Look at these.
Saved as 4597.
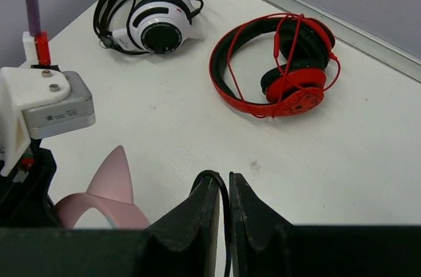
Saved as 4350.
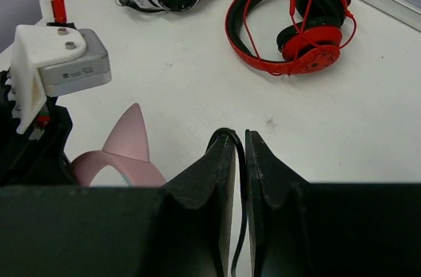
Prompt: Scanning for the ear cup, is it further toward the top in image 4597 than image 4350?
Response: no

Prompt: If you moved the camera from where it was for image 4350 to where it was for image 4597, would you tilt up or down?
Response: up

